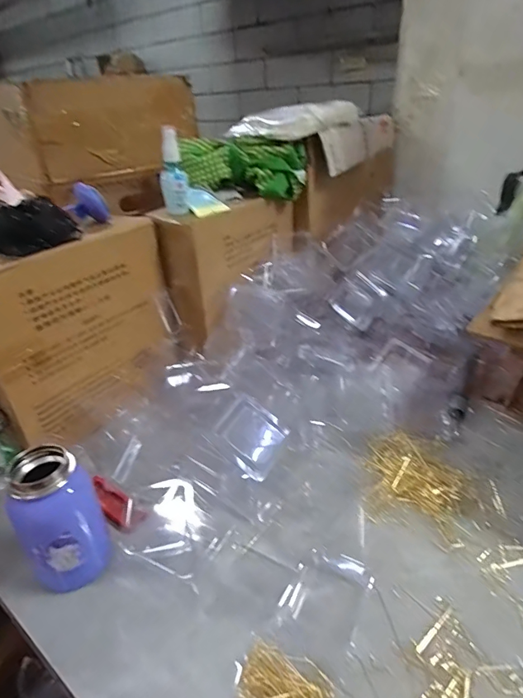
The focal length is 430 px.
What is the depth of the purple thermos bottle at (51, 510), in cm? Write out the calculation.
Edge pixels: (31, 448), (80, 588)
Physical span ≈ 14.4 cm
Span in the image = √((80 − 31)² + (588 − 448)²) = 148 px
Distance from the camera = focal length × physical span ÷ span in the image = 430 × 14.4 ÷ 148 = 41.8 cm
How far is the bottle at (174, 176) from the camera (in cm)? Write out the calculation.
Edge pixels: (172, 126), (171, 215)
Physical span ≈ 12.9 cm
Span in the image = √((172 − 171)² + (215 − 126)²) = 89 px
Distance from the camera = focal length × physical span ÷ span in the image = 430 × 12.9 ÷ 89 = 62.3 cm
